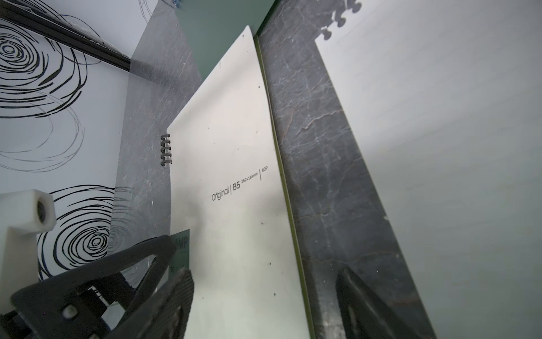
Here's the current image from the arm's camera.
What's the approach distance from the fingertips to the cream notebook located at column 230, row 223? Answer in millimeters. About 61 mm.
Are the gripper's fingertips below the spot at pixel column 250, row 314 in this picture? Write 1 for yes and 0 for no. 0.
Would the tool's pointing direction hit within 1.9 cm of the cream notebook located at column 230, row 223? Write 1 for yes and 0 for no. 0
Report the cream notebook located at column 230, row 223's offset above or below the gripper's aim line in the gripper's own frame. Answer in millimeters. Down: 21 mm.
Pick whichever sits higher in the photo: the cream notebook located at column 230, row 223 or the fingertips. The cream notebook located at column 230, row 223.
